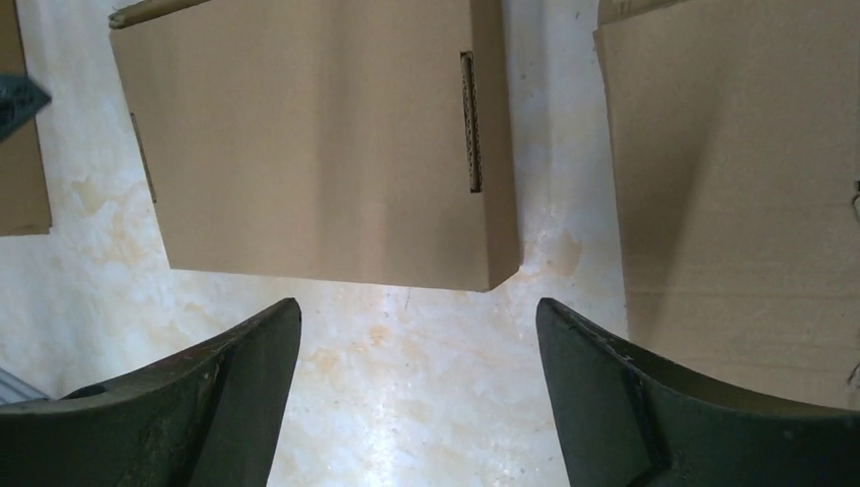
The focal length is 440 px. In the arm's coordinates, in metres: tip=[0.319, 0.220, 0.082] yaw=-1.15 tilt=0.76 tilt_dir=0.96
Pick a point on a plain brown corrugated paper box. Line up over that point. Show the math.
Plain brown corrugated paper box: at (25, 210)
Going straight down, the gripper lands at: (456, 279)
Error right in the image ≈ -0.374 m
Error up in the image ≈ 0.000 m
Image right, in the arm's axes = (cos(yaw), sin(yaw)) = (cos(-1.15), sin(-1.15)) = (0.408, -0.913)
Image up, in the arm's axes = (-sin(yaw), cos(yaw)) = (0.913, 0.408)
Move = error right × image right + error up × image up = -0.374 × (0.408, -0.913) + 0.000 × (0.913, 0.408) = (-0.153, 0.341) m
Target = tip + move = (0.319, 0.220) + (-0.153, 0.341) = (0.166, 0.561) m
Distance to move = √((-0.153)² + 0.341²) = 0.374 m
Already lined up (within 0.02 m)? 0.374 ≥ 0.02, so no
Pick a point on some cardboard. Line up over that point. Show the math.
Cardboard: at (327, 178)
Going straight down, the gripper lands at: (456, 279)
Error right in the image ≈ -0.062 m
Error up in the image ≈ 0.039 m
Image right, in the arm's axes = (cos(yaw), sin(yaw)) = (cos(-1.15), sin(-1.15)) = (0.408, -0.913)
Image up, in the arm's axes = (-sin(yaw), cos(yaw)) = (0.913, 0.408)
Move = error right × image right + error up × image up = -0.062 × (0.408, -0.913) + 0.039 × (0.913, 0.408) = (0.010, 0.073) m
Target = tip + move = (0.319, 0.220) + (0.010, 0.073) = (0.329, 0.293) m
Distance to move = √(0.010² + 0.073²) = 0.074 m
Already lined up (within 0.02 m)? 0.074 ≥ 0.02, so no
